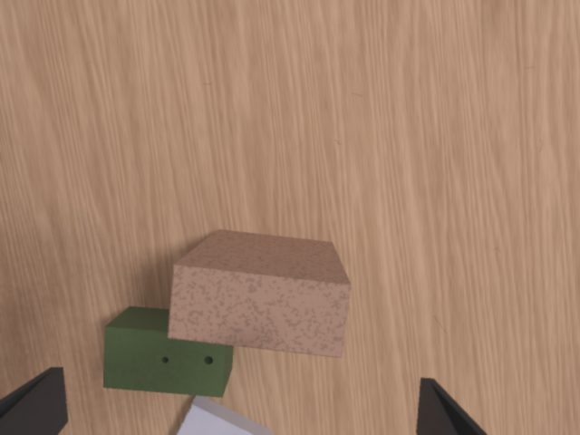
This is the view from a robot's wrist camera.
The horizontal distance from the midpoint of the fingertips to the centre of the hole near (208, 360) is 8.1 centimeters.
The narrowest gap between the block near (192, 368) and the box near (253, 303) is 2.7 centimeters.
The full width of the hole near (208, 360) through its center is 0.6 centimeters.
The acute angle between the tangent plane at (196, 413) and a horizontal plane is 2 deg.
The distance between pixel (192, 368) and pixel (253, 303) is 11.2 centimeters.
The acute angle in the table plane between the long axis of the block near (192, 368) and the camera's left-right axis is 4 deg.
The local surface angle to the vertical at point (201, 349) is 90 deg.
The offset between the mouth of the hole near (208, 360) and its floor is 0.7 centimeters.
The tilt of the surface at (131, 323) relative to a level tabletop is 90 deg.
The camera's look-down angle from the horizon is 83 deg.
